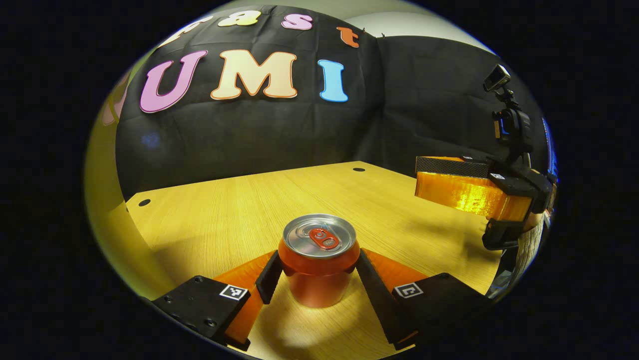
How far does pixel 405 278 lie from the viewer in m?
0.076

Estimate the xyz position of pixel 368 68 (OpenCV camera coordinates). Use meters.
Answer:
(0.299, -0.776, 0.679)

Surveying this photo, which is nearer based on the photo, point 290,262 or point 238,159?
point 290,262

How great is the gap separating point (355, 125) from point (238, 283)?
85.0 cm

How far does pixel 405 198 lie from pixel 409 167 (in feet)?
1.464

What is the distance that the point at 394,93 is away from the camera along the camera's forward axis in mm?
701

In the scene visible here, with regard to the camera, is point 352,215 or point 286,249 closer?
point 286,249

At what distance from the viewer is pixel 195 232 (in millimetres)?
225

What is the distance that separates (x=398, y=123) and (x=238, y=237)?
2.980 ft

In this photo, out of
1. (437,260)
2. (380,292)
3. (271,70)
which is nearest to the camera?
(380,292)

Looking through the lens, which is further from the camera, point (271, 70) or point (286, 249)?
point (271, 70)

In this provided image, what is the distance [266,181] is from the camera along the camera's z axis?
52.9 cm

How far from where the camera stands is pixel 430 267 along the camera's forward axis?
0.163 metres

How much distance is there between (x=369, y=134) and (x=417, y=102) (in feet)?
1.199

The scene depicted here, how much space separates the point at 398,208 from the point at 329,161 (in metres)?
0.474

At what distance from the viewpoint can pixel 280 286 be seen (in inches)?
5.79

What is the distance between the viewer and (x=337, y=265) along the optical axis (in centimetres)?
8.7

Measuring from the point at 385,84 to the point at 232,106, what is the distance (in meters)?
0.827

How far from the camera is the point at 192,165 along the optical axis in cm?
44.6

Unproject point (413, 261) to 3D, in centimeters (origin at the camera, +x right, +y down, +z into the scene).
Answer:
(14.4, 13.4, 18.5)

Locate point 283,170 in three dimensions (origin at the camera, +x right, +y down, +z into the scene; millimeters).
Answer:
(-146, -60, 653)

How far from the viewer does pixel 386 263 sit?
10.2 centimetres

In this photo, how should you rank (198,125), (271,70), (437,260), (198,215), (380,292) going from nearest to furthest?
1. (380,292)
2. (437,260)
3. (198,215)
4. (198,125)
5. (271,70)
